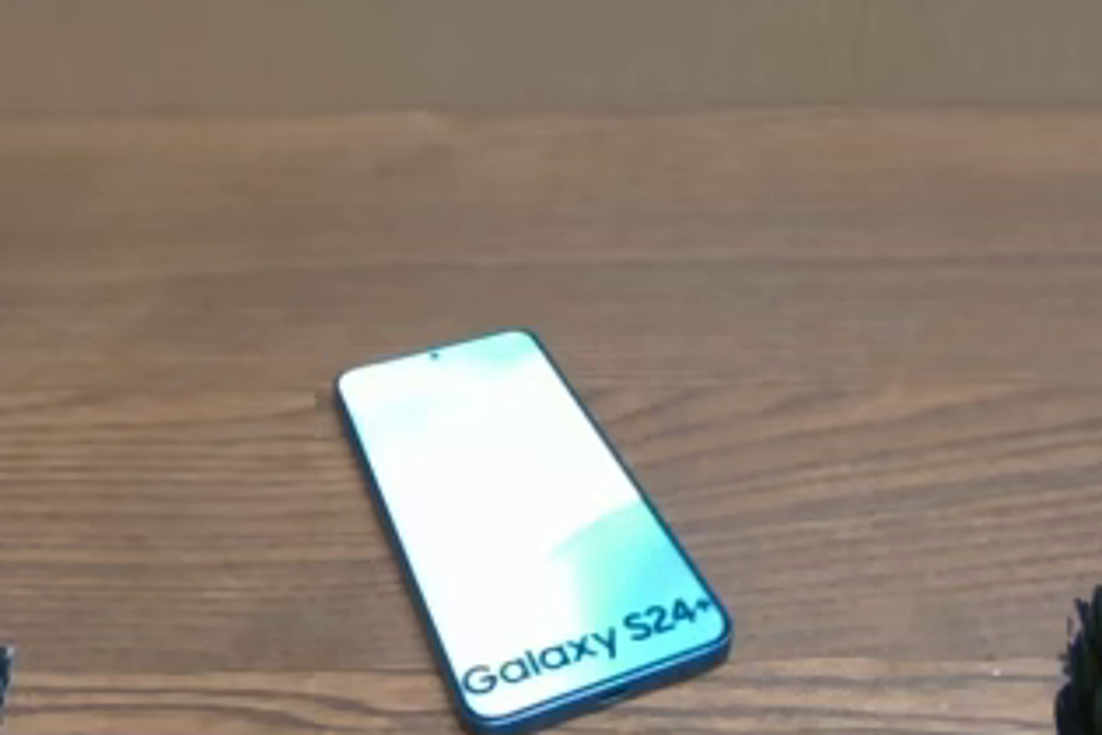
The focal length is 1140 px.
**Ignore everything else; how wide is the phone at pixel column 575, row 610?**
about 7.4 cm

